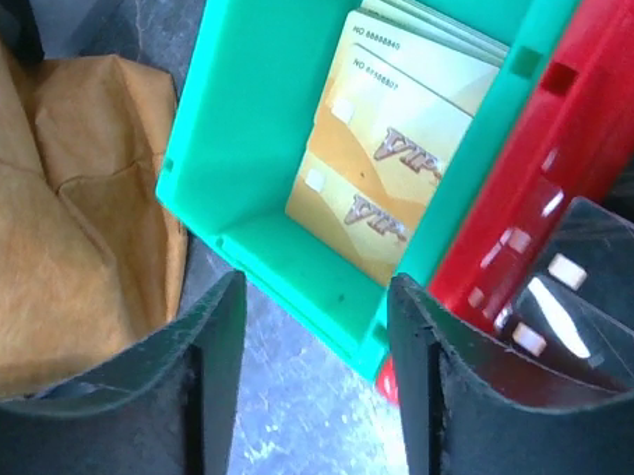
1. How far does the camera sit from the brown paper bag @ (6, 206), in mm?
Looks like 237 mm.
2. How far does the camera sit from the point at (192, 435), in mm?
Looks like 88 mm.
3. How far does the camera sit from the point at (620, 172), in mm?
Looks like 180 mm.
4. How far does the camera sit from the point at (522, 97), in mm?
Looks like 134 mm.
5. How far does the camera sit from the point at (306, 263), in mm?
Looks like 259 mm.
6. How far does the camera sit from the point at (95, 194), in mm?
Looks like 301 mm.
